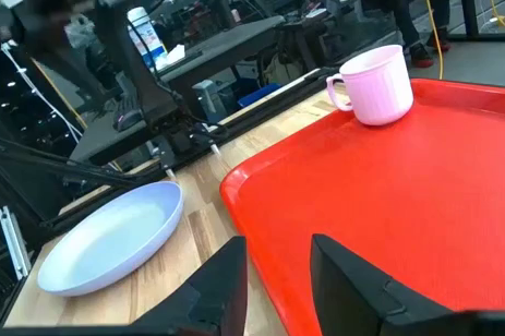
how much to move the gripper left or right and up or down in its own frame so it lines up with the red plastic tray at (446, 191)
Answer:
right 19.0 cm, down 6.9 cm
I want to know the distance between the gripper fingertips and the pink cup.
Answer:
43.4 cm
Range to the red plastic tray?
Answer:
34.6 cm
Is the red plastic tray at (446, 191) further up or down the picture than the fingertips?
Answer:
up
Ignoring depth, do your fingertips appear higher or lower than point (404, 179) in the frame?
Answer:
lower
